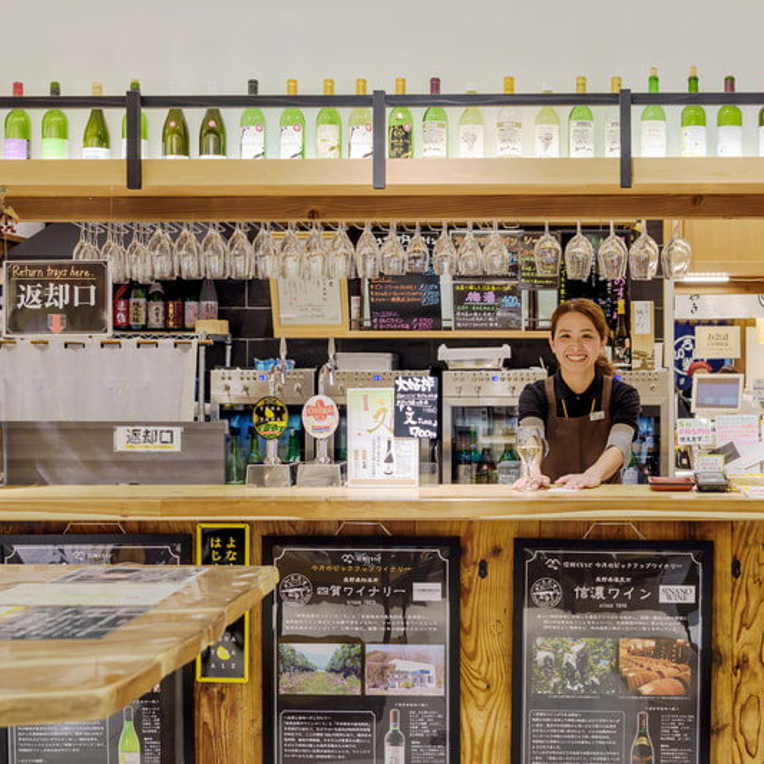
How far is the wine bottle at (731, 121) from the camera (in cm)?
312.7
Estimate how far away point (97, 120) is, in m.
3.90
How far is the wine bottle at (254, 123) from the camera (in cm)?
320.5
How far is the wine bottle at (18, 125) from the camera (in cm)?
361.1
